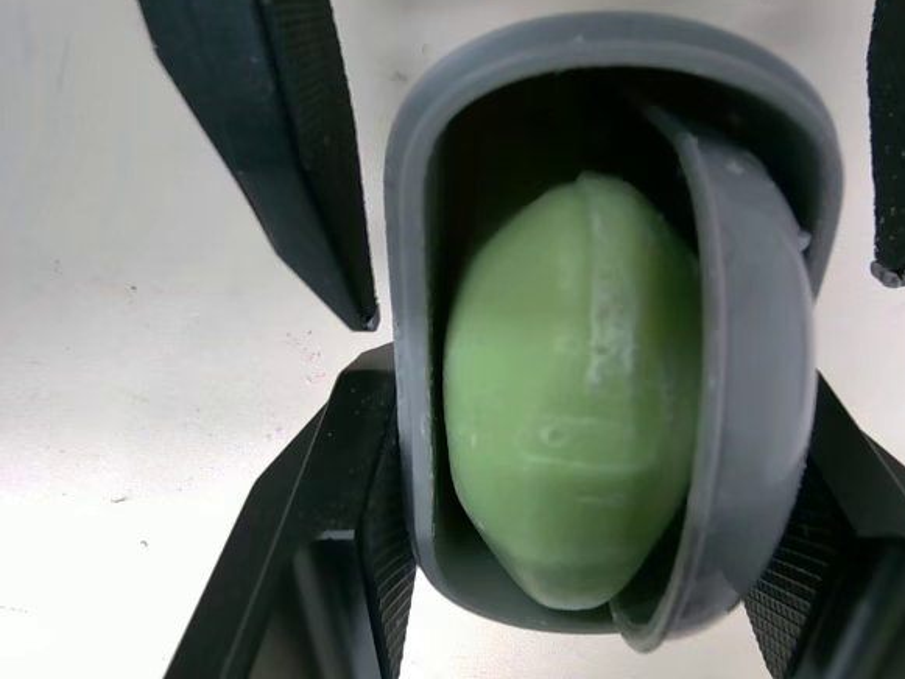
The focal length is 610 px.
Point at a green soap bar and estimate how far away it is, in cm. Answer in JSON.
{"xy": [572, 360], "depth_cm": 5.4}
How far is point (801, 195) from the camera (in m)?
0.079
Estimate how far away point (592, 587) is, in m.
0.061
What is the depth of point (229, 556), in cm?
5.8
